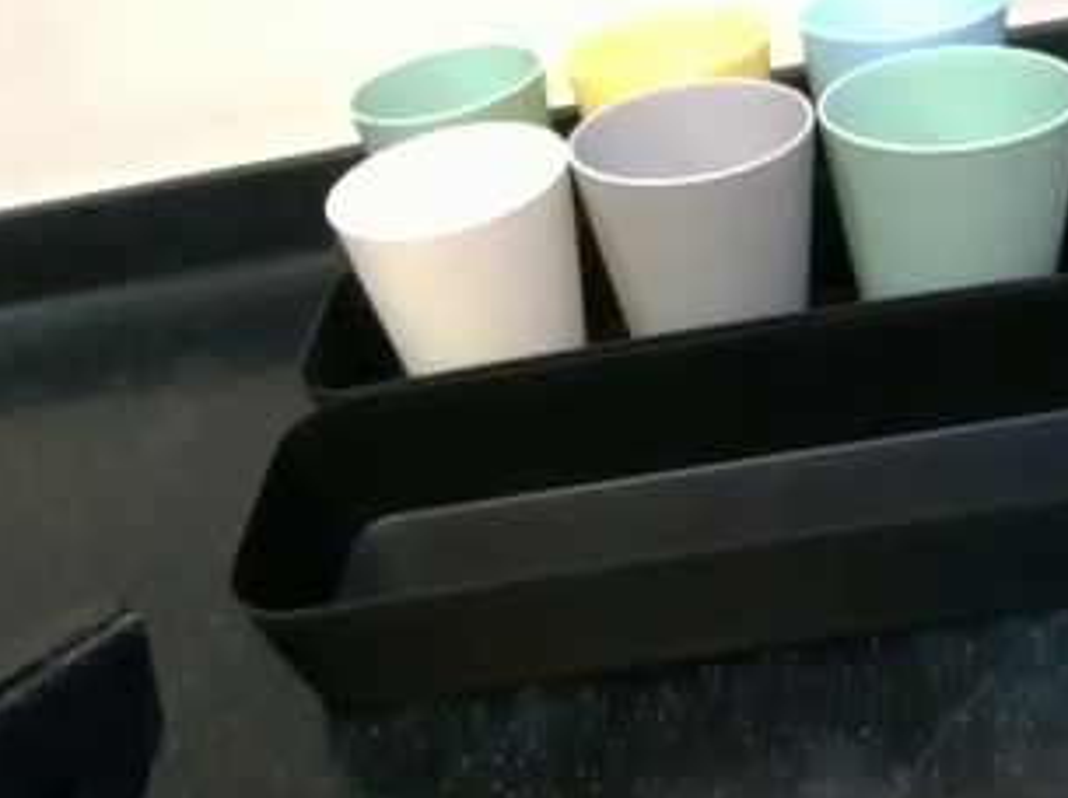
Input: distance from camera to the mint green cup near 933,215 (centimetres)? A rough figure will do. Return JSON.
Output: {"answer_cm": 31}
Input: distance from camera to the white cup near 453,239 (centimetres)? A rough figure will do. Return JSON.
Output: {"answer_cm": 32}
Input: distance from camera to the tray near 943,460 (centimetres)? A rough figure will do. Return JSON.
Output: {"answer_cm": 33}
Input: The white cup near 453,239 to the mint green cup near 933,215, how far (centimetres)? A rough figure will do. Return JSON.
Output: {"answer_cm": 13}
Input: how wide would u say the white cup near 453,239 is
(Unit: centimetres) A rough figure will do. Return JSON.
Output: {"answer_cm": 6}
